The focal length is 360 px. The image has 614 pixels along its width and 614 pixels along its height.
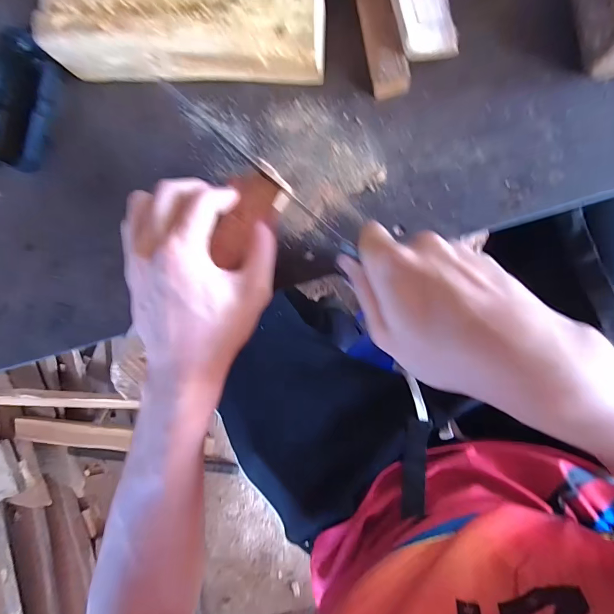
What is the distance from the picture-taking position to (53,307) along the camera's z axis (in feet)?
0.991

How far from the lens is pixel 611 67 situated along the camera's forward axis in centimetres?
23.1

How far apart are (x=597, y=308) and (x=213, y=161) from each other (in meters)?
0.403

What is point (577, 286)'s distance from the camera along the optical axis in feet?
1.297

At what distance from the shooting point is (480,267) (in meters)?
0.201

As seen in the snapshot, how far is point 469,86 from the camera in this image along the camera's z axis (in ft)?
0.846

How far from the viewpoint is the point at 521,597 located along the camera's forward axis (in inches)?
8.92

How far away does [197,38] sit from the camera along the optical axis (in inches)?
9.52

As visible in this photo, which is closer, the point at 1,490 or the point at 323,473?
the point at 323,473

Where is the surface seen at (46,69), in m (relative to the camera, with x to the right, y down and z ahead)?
(-0.207, -0.188, 0.275)

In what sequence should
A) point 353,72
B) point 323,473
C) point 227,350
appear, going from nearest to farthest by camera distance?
point 227,350
point 353,72
point 323,473

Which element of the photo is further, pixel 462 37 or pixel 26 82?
pixel 26 82

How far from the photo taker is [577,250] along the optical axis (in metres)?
0.398

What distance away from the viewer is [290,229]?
275 mm

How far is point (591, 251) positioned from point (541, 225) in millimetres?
59

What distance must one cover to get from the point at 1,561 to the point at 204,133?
1.315 meters

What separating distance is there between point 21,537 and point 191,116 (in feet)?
4.411

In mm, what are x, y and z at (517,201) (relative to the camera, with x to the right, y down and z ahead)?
(146, -74, 256)

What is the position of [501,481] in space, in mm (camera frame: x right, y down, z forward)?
(196, 177, 370)

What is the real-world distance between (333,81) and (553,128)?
0.157 m

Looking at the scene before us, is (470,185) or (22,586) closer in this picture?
(470,185)

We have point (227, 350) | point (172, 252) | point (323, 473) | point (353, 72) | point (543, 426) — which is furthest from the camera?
point (323, 473)

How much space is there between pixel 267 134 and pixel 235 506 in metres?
1.057
